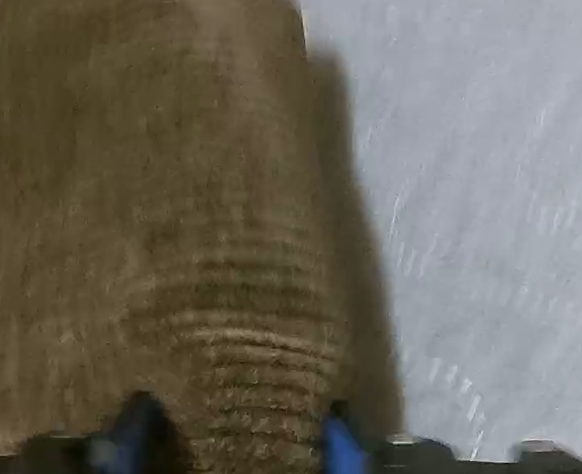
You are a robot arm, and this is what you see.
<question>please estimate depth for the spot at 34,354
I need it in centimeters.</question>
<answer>Around 15.4cm.</answer>
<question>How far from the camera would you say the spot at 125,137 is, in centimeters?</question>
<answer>Around 16.7cm.</answer>
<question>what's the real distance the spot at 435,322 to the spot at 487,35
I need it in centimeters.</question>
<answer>Around 13.4cm.</answer>
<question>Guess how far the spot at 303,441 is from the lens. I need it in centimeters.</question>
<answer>Around 11.3cm.</answer>
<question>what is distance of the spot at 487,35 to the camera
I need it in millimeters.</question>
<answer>Around 246mm.</answer>
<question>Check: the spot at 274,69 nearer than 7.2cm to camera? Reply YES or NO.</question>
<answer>NO.</answer>
